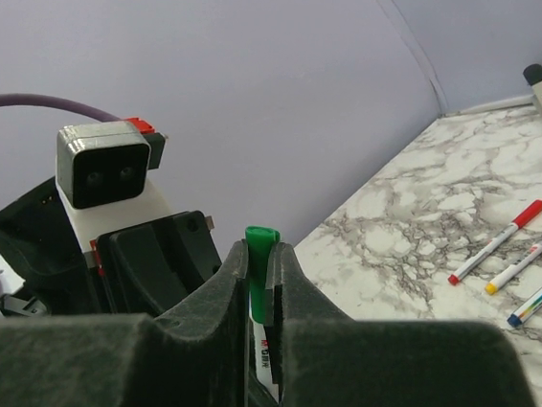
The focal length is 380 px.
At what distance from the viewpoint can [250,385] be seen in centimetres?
16.7

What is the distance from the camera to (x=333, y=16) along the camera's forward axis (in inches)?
29.69

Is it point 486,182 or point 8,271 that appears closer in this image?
point 8,271

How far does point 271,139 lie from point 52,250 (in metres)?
0.537

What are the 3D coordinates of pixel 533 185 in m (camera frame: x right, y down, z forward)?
(0.332, -0.023, 0.463)

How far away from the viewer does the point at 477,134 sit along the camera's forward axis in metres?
0.659

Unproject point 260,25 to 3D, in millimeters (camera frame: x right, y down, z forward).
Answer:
(-19, -336, 709)

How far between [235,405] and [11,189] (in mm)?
663

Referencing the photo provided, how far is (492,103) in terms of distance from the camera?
2.369 ft

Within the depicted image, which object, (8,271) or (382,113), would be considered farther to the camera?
(382,113)

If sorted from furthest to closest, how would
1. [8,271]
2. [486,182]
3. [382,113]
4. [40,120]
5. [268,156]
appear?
[382,113] > [268,156] > [40,120] > [486,182] > [8,271]

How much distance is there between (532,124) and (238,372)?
658mm

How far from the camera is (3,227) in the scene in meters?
0.242

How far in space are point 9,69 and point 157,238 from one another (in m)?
0.559

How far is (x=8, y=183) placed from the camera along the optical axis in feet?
1.988

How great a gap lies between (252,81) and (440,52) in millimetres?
396

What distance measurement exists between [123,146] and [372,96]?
0.703 metres

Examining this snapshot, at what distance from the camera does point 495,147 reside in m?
0.589

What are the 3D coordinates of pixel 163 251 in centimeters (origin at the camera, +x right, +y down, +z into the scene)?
(-6.0, 2.6, 21.0)

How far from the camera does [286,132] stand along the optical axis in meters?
0.750

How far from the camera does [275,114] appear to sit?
0.738 m

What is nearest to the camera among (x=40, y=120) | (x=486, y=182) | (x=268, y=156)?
(x=486, y=182)
